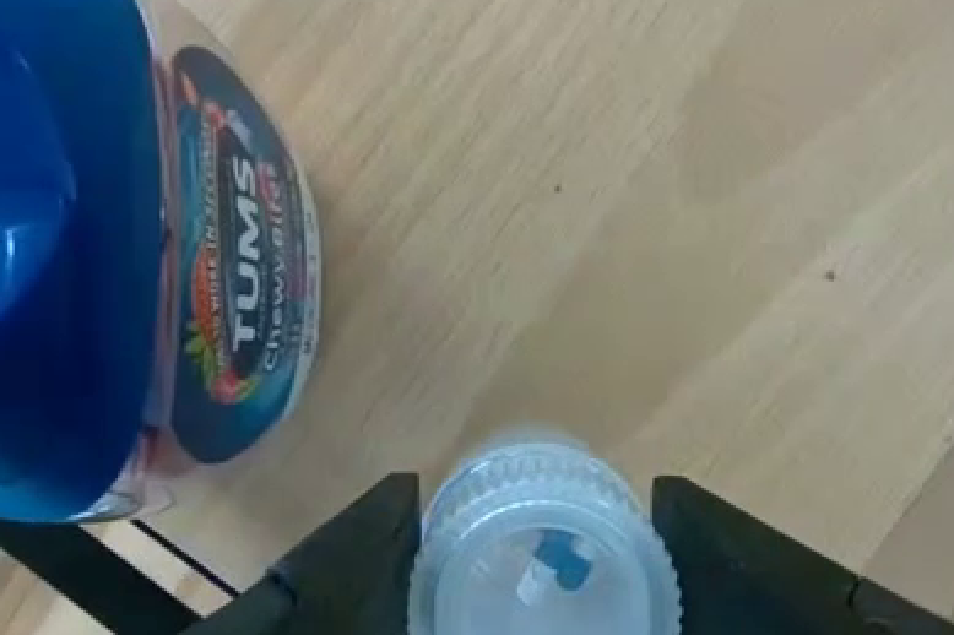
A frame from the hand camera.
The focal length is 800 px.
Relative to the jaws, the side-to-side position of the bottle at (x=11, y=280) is 5.3 centimeters to the left.
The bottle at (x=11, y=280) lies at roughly 7.3 centimeters from the camera.
